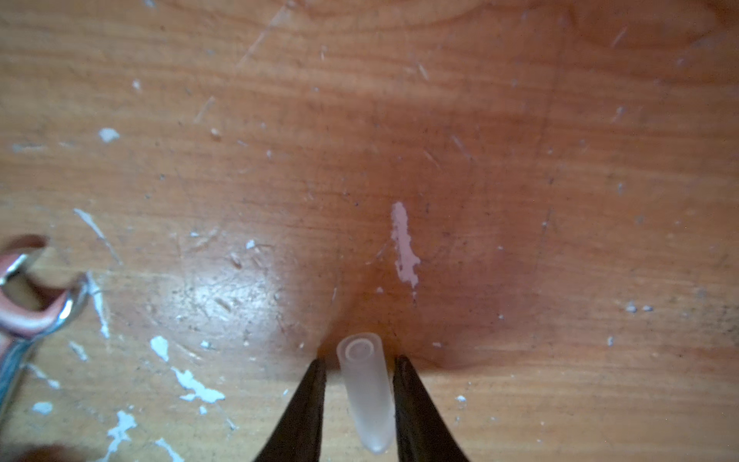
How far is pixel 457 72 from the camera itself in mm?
73

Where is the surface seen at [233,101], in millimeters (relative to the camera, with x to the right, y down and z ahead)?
(-35, -32, 72)

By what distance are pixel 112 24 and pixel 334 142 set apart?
62 mm

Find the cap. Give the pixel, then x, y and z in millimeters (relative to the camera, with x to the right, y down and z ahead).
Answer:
(366, 395), at (2, 57, 91)

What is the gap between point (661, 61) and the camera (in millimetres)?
75

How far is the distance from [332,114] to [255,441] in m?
0.120

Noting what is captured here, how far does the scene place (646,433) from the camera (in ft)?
0.378

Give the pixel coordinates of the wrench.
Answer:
[39, 320]

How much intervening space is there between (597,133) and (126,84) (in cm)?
13.6

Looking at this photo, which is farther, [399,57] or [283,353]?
[283,353]

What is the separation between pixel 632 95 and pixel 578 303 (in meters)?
0.066

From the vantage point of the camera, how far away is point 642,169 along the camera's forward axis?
0.083 m

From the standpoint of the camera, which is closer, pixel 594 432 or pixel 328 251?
pixel 328 251

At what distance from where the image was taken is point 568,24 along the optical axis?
0.234 feet

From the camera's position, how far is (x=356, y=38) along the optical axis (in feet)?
0.227

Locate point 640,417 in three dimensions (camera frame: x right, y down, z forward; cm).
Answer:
(12.1, 7.9, 11.2)

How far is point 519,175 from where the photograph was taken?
0.268 feet

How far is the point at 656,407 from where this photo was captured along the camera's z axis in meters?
0.111

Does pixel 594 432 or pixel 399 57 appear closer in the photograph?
pixel 399 57
